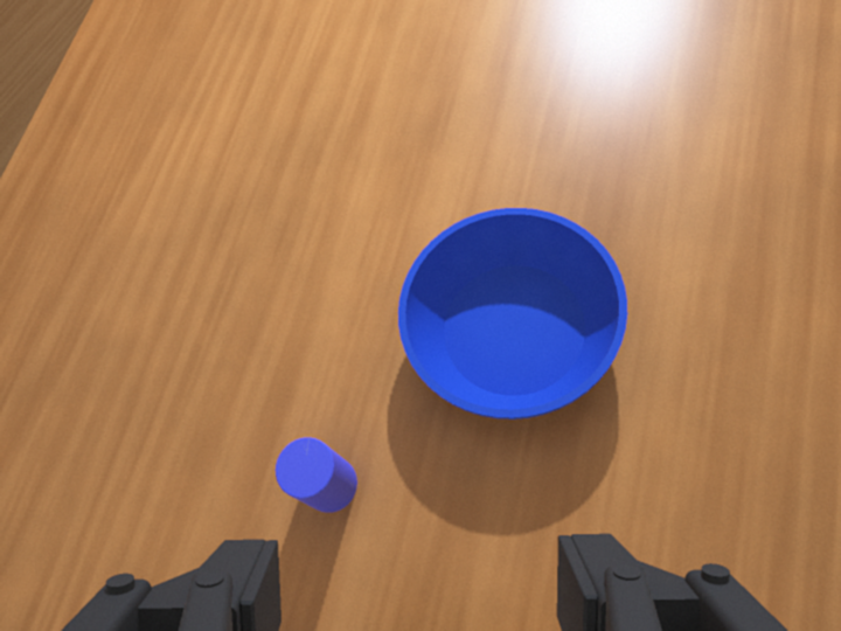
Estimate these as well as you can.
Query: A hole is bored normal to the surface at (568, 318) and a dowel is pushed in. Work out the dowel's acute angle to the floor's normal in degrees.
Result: 0 degrees.
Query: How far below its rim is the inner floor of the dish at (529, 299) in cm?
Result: 1.9 centimeters.
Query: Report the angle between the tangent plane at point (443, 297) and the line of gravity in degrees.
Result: 42 degrees.
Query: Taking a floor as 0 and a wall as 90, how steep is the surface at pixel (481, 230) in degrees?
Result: 73 degrees.
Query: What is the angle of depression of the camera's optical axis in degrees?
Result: 65 degrees.
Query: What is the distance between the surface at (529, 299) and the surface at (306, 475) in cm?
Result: 10.0 centimeters.
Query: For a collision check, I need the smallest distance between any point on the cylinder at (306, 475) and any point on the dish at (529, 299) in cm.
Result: 3.6 centimeters.
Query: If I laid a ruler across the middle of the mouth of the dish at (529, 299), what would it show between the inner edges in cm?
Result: 7.0 centimeters.
